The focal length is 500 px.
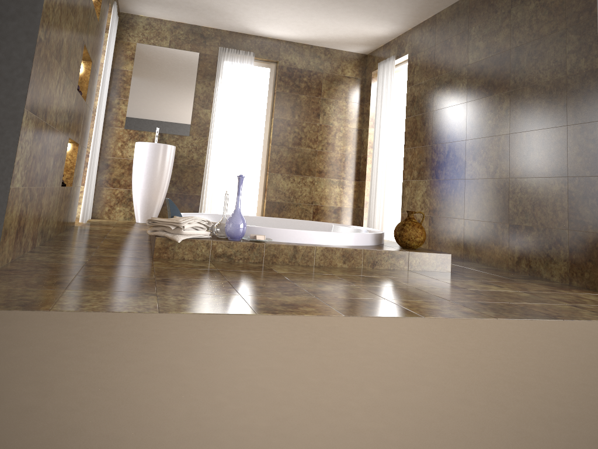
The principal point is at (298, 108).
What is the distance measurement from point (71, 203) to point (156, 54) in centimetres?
252

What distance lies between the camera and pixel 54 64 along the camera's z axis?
2.81 metres

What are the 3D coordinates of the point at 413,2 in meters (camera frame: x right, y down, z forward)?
(1.18, -1.09, 5.22)

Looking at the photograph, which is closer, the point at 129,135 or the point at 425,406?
the point at 425,406

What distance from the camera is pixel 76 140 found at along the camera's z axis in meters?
4.07

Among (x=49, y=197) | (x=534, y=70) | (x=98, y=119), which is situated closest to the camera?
(x=49, y=197)

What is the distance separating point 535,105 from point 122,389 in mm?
3609

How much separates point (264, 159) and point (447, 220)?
2.63 m

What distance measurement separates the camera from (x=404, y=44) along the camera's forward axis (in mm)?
6078

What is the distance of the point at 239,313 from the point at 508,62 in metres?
3.33

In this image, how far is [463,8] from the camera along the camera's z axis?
4.96 metres

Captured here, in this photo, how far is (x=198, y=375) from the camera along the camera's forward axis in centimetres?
115

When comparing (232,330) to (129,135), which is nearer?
(232,330)

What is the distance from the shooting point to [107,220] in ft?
18.5

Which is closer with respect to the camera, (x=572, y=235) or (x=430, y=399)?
(x=430, y=399)

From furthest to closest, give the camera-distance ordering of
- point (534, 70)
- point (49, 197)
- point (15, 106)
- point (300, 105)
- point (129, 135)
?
point (300, 105) → point (129, 135) → point (534, 70) → point (49, 197) → point (15, 106)

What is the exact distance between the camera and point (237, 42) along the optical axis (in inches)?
261

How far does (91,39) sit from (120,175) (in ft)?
7.63

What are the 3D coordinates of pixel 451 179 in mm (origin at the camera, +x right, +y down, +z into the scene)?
(1446, 673, 4797)

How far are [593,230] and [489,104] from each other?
1445 mm

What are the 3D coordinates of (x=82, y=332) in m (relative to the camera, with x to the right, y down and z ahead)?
(-0.60, 0.62, 1.39)

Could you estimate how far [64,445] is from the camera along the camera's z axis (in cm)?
80

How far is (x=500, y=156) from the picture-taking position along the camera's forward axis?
13.7 ft
